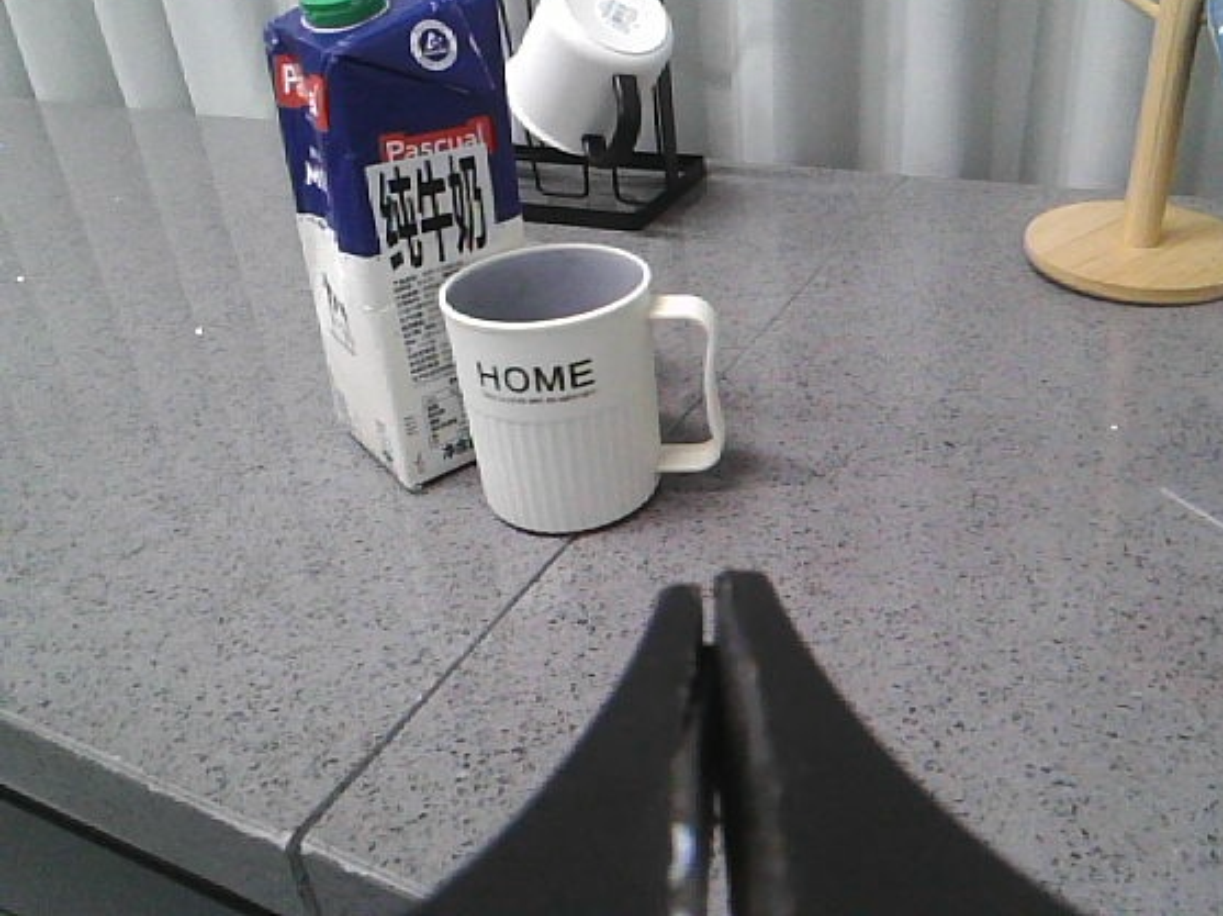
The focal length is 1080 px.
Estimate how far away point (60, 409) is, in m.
0.553
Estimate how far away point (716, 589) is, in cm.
11.3
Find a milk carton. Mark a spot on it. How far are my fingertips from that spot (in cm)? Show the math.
Where the fingertips would meet: pixel (723, 660), depth ≈ 11.7 cm
Milk carton: pixel (387, 58), depth ≈ 39.9 cm
Forward = object depth - fingertip depth = 39.9 - 11.7 = 28.2 cm
Right of the fingertips ≈ -11.6 cm
Down from the fingertips ≈ -14.4 cm
Straight-line distance = √(forward² + right² + down²) = √(28.2² + (-11.6)² + (-14.4)²) = 33.7 cm
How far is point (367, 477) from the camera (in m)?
0.484
